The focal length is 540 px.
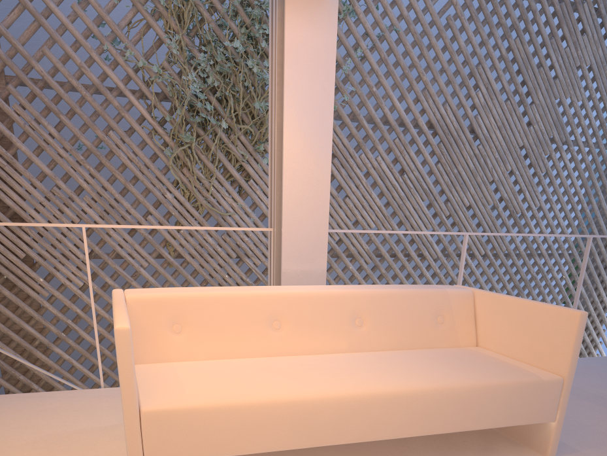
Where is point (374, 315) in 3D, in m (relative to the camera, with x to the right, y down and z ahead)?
(0.19, 0.21, 1.42)

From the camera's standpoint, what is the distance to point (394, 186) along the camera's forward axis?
3.77 m

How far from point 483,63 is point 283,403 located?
347cm

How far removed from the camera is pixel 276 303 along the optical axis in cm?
135

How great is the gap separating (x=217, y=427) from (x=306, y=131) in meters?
1.04

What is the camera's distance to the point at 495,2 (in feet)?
13.2

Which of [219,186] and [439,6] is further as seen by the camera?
[439,6]

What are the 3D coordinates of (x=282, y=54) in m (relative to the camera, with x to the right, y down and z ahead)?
(-0.06, -0.45, 1.82)

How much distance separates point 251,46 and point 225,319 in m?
2.30

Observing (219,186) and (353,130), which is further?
(353,130)

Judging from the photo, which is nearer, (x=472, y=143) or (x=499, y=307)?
(x=499, y=307)

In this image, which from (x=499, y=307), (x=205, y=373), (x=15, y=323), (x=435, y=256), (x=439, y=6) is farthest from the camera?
(x=439, y=6)

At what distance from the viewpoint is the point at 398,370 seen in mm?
1165

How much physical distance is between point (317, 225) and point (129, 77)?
1.78 metres

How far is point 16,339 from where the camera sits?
282cm

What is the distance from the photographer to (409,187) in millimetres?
3818

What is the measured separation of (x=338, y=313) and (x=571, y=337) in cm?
54

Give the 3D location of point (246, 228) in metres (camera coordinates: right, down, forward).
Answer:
(-0.18, 0.00, 1.81)

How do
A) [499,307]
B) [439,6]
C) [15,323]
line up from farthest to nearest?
[439,6] > [15,323] > [499,307]

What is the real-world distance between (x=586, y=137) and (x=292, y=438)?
13.6ft

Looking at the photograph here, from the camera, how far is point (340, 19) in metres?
3.63

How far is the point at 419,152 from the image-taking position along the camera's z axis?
3.90 meters

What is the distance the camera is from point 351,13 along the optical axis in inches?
147
